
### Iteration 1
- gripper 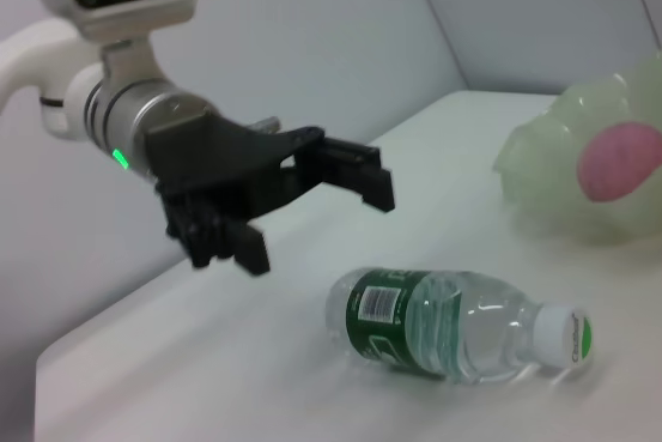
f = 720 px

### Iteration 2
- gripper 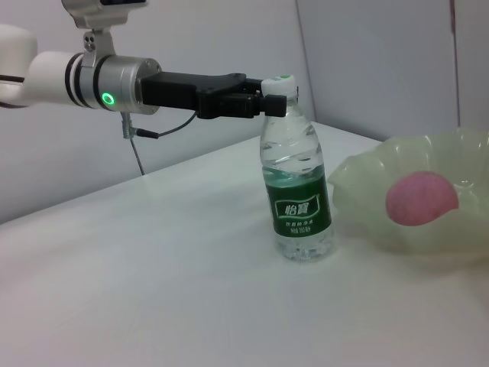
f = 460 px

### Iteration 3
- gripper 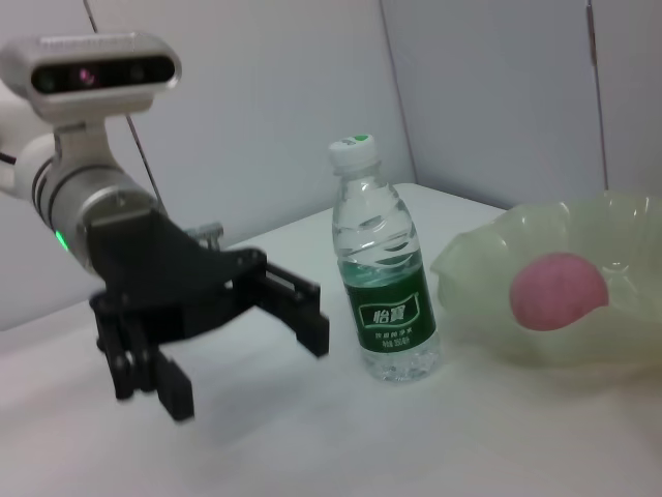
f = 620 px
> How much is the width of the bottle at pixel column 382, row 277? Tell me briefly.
My estimate is 57 mm.
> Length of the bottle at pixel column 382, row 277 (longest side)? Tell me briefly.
Roughly 180 mm at its longest.
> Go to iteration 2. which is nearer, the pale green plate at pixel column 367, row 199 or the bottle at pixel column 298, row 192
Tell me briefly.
The bottle is closer.
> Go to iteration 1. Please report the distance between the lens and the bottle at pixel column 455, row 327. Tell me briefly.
Somewhere near 401 mm.
